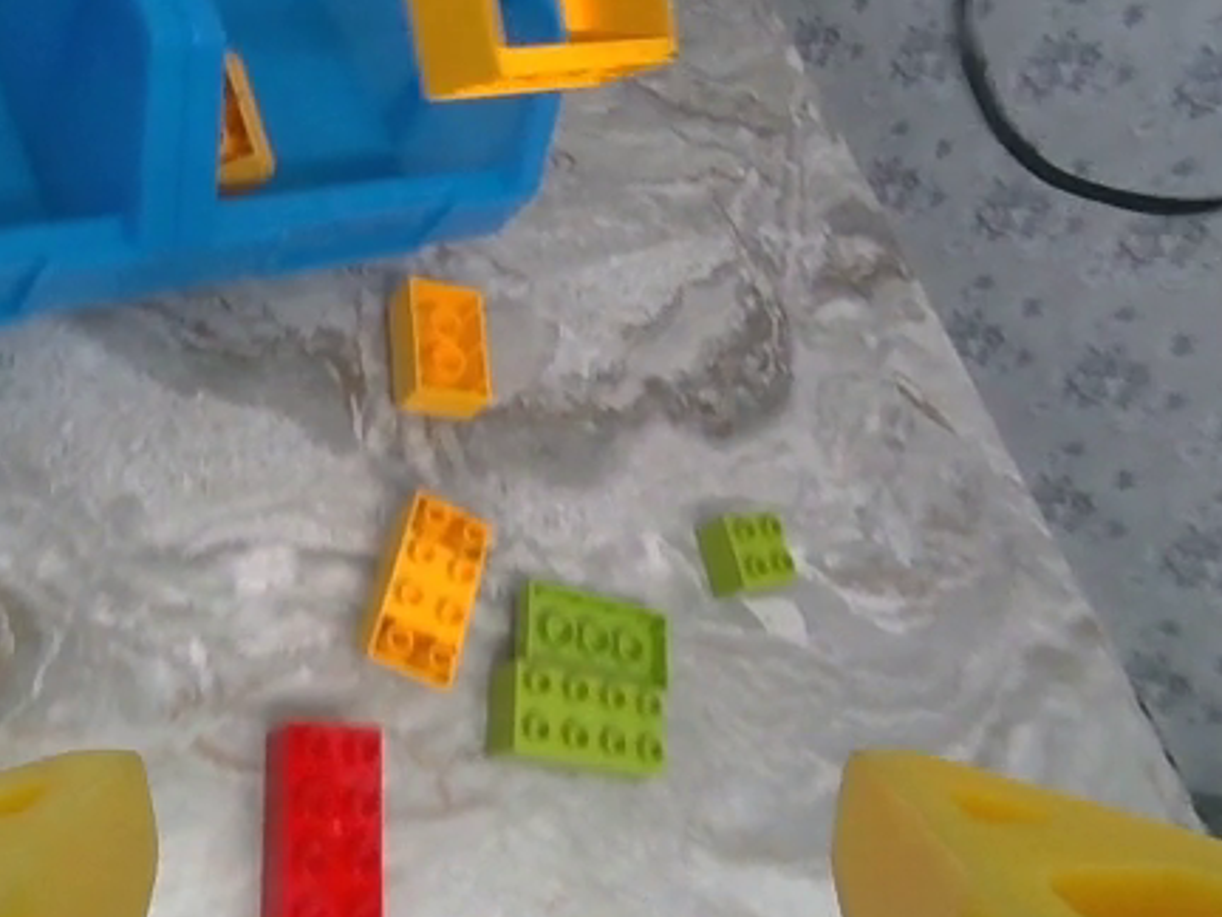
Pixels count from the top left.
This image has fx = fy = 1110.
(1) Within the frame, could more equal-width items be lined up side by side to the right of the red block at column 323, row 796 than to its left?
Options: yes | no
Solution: yes
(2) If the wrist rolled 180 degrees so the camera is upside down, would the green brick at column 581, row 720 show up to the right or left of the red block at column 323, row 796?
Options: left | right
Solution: left
